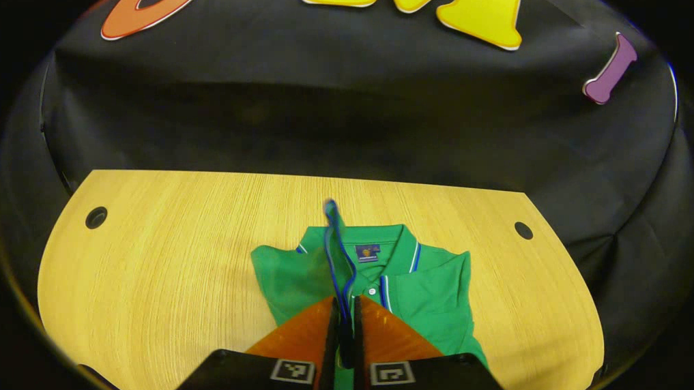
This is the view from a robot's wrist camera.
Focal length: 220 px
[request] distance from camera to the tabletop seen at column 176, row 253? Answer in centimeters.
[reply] 19.1 cm
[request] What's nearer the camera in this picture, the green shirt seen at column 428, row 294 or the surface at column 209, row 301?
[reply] the surface at column 209, row 301
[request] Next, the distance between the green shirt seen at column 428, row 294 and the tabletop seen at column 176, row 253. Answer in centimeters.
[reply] 30.0 cm
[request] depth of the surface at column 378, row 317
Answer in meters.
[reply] 0.105 m
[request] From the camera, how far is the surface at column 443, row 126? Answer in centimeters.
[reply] 32.0 cm
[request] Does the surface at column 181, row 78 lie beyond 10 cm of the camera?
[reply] yes
